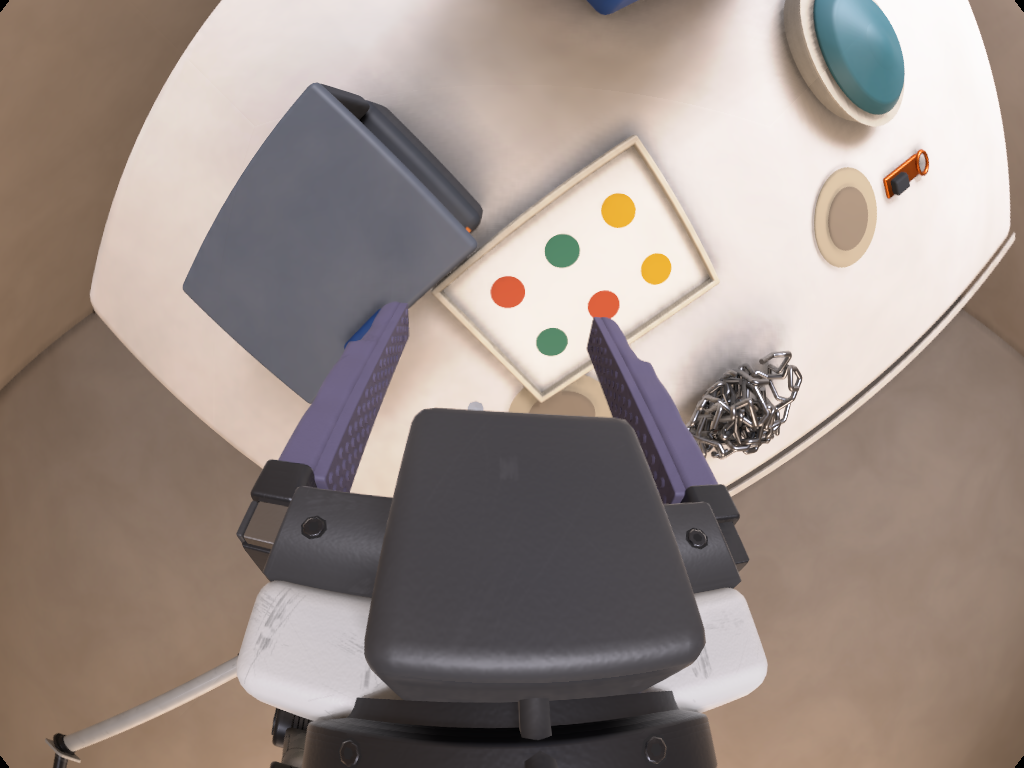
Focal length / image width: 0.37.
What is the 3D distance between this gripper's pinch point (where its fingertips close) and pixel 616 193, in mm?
170

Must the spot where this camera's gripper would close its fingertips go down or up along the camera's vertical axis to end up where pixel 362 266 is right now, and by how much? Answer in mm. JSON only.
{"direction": "up", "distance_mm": 33}

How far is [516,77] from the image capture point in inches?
8.32

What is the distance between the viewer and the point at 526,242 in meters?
0.28

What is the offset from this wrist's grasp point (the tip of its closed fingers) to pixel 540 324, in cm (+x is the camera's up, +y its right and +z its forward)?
(2.4, 2.9, 15.2)

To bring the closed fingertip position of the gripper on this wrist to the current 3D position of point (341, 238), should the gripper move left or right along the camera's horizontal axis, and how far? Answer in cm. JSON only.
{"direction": "left", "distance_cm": 7.8}

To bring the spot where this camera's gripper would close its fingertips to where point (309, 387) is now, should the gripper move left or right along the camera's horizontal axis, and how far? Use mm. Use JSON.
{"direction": "left", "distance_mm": 121}

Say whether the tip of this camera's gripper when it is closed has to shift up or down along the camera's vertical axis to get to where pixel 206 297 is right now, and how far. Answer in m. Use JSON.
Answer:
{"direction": "up", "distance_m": 0.026}

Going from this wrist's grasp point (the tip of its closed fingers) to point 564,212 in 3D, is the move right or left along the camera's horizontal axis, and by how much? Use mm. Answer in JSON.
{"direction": "right", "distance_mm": 45}

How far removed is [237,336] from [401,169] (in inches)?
5.60

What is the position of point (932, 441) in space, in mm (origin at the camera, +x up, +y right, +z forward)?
(-263, 1924, 956)

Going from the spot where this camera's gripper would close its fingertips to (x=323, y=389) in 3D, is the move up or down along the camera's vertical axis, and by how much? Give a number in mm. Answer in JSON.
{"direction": "down", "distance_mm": 27}

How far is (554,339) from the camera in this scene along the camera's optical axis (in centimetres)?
32.7

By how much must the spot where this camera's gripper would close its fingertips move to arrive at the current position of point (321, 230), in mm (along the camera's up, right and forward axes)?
(50, -88, -6)

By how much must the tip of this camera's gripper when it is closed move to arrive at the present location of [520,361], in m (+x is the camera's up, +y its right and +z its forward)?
(-0.006, 0.013, 0.173)

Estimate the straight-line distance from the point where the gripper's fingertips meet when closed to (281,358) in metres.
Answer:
0.14

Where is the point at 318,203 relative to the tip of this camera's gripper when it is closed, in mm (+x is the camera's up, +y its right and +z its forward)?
(61, -88, -14)

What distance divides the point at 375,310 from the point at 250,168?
104 mm

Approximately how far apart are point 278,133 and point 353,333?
0.12 metres

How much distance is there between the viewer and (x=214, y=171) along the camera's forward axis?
225 mm
